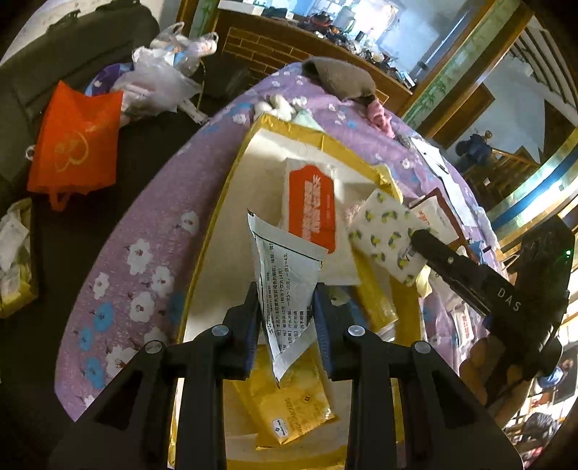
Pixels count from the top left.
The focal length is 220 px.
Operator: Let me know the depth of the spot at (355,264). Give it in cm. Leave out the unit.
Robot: 16.6
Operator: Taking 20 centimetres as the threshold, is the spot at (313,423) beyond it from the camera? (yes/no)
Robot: No.
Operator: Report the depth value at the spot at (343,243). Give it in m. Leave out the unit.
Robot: 0.169
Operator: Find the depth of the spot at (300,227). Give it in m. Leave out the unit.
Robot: 0.164
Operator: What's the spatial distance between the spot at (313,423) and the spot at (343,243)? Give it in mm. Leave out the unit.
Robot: 134
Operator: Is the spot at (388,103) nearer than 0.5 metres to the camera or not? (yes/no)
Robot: No.
